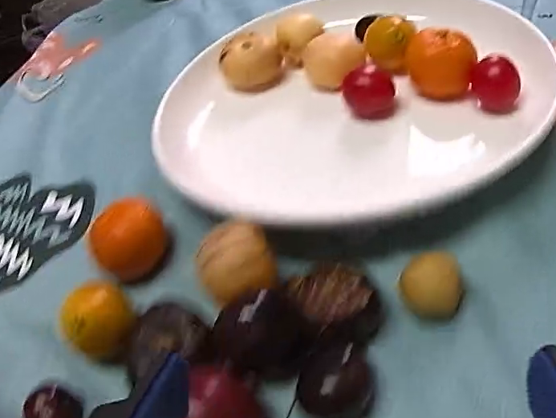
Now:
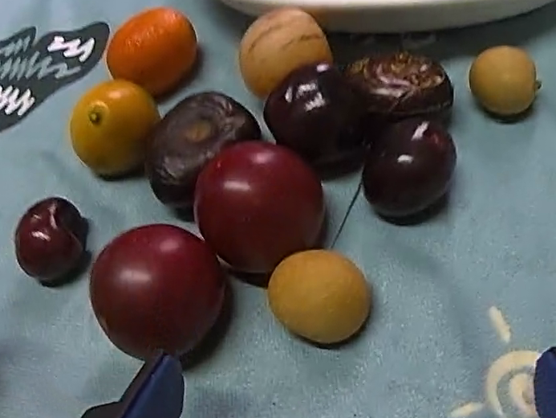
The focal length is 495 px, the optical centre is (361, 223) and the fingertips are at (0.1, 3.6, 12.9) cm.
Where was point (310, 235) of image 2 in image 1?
out of view
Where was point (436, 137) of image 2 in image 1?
[354, 368]
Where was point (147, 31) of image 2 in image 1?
[122, 227]
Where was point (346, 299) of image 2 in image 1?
out of view
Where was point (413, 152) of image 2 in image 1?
[336, 379]
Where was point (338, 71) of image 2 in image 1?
[277, 292]
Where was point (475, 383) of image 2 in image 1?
out of view
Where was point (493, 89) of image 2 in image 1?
[418, 300]
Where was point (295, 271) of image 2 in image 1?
out of view
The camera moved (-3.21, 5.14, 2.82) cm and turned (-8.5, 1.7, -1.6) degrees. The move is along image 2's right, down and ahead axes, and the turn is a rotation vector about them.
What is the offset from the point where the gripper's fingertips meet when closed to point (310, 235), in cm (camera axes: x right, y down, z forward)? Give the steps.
Same point in image 1: out of view, so can't triangulate
Depth by eye ≈ 14.3 cm
Right of the camera = (x − centre x) × depth ÷ focal length = (310 − 361) × 14.3 ÷ 495 = -1.5 cm
Down from the camera = (y − centre y) × depth ÷ focal length = (235 − 223) × 14.3 ÷ 495 = 0.3 cm
Offset = (right, down, depth) − fingertips = (-1.5, 0.3, 14.3) − (0.1, 3.6, 12.9) = (-1.6, -3.3, 1.4) cm
Between the fingers? no
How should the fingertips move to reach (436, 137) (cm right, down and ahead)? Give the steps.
Same point in image 1: (354, 368)
Lens distortion: small
With the camera's turn undone = (354, 368) rotated by (8.5, -1.7, 1.6) degrees = (337, 291)
Shift in y = 291 − 137 = 154 px
Pixels from centre = 291 − 223 = 68 px
Depth = (focal length × move down − pixels from centre × move ahead) ÷ shift = (495 × 5.14 − 68 × 2.82) ÷ 154 = (2544.3 − 191.76) ÷ 154 = 2352.54 ÷ 154 = 15.3 cm
Right of the camera = (x − centre x) × depth ÷ focal length = (436 − 361) × 15.3 ÷ 495 = 2.3 cm
Down from the camera = (y − centre y) × depth ÷ focal length = (137 − 223) × 15.3 ÷ 495 = -2.7 cm
Offset = (right, down, depth) − fingertips = (2.3, -2.7, 15.3) − (0.1, 3.6, 12.9) = (2.2, -6.3, 2.4) cm
Between the fingers? no
